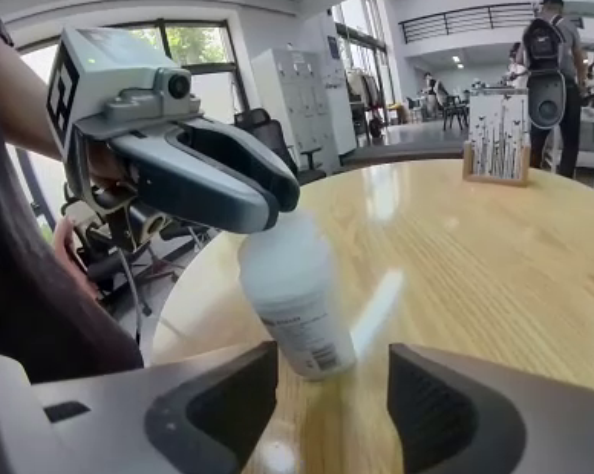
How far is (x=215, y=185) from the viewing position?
107 mm

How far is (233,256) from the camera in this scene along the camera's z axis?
0.32 m

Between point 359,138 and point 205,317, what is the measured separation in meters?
4.78

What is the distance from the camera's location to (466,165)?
0.30 meters

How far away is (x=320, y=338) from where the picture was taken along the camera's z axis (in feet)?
0.37

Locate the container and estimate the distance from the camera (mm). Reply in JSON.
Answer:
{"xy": [294, 285], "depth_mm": 99}

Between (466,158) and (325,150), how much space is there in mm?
3187

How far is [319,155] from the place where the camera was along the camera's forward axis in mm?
3197

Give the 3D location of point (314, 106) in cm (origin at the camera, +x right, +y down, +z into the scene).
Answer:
(21.0, -184.7, 297.9)

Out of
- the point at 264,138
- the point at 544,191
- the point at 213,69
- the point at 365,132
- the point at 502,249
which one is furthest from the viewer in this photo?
the point at 365,132

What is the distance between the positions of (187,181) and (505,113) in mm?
408

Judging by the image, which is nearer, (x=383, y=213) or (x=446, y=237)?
(x=446, y=237)

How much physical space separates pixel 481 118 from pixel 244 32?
3533mm

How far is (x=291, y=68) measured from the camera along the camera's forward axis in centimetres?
259.0

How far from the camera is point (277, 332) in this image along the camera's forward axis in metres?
0.11

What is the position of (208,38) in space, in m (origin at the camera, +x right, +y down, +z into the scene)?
(-1.289, -2.670, 2.516)

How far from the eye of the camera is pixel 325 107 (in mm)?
3139

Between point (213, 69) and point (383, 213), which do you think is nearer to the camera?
point (383, 213)
